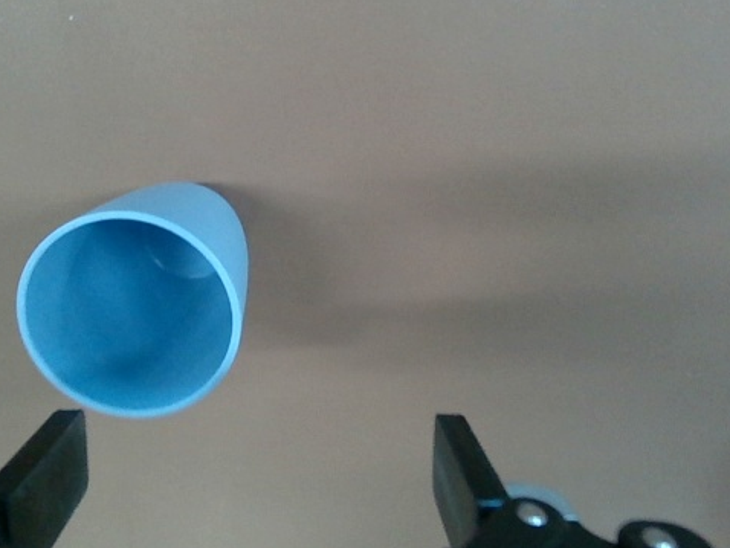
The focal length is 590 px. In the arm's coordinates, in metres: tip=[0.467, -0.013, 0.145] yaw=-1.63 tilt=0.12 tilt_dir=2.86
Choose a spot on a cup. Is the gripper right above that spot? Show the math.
Cup: at (133, 293)
Spot straight below the gripper: (288, 261)
Error right in the image: about -0.072 m
Error up in the image: about -0.005 m
Image right, in the arm's axes = (cos(yaw), sin(yaw)) = (cos(-1.63), sin(-1.63)) = (-0.059, -0.998)
Image up, in the arm's axes = (-sin(yaw), cos(yaw)) = (0.998, -0.059)
Move = error right * image right + error up * image up = -0.072 * (-0.059, -0.998) + (-0.005) * (0.998, -0.059) = (-0.001, 0.072) m
Goal = tip + move = (0.467, -0.013) + (-0.001, 0.072) = (0.466, 0.059) m
Length of the move = sqrt((-0.001)^2 + 0.072^2) = 0.072 m
Lined up (within 0.02 m)? 0.072 >= 0.02, so no
